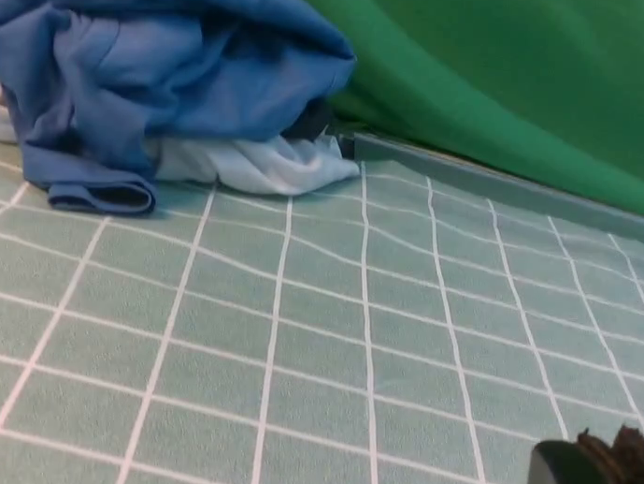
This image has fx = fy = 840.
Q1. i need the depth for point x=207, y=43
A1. Roughly 49.6 cm

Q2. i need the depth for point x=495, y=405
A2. Roughly 41.1 cm

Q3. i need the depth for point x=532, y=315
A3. Roughly 49.9 cm

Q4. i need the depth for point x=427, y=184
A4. Roughly 62.8 cm

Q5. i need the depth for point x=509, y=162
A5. Roughly 68.0 cm

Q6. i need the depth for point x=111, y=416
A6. Roughly 33.2 cm

